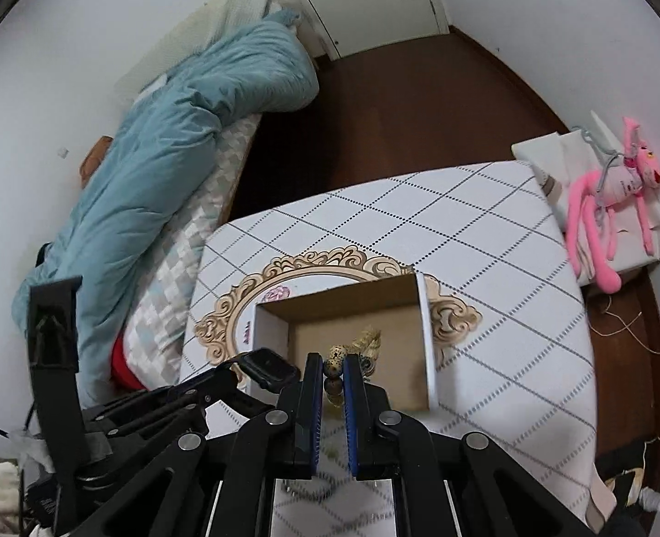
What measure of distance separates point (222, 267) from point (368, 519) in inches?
16.83

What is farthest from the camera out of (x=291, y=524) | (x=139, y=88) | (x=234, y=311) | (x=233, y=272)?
(x=139, y=88)

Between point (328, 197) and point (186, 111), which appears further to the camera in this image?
point (186, 111)

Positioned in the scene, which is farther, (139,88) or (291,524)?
(139,88)

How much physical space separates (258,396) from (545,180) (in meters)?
0.51

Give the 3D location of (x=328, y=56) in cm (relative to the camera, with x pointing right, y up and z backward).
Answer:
(-1.2, 160.4, -170.5)

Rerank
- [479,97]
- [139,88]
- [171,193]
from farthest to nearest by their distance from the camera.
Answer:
[139,88]
[479,97]
[171,193]

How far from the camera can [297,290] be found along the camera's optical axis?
1.227 feet

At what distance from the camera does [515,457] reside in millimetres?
185

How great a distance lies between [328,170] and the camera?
3.728 ft

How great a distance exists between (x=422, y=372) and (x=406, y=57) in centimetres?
189.2

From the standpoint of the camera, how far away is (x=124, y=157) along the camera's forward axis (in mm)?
823

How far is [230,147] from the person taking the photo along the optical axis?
0.69 metres

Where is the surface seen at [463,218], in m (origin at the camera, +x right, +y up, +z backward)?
(0.165, 0.064, -0.322)

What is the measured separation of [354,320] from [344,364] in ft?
0.69

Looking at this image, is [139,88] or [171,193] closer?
[171,193]

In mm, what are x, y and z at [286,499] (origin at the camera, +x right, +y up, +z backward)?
(-53, -272, -251)

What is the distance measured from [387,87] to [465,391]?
1523mm

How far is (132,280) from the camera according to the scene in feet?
1.56

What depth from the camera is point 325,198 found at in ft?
1.41

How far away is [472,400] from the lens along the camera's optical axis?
0.23 metres

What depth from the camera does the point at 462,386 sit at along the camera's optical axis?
0.797 feet

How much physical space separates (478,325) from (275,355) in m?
0.21
